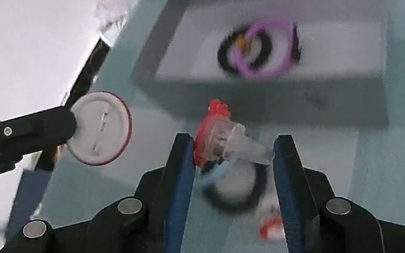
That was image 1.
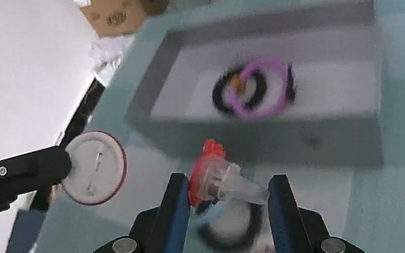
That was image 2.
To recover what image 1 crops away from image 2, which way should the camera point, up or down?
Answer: up
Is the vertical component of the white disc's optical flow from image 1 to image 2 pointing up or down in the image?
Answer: down
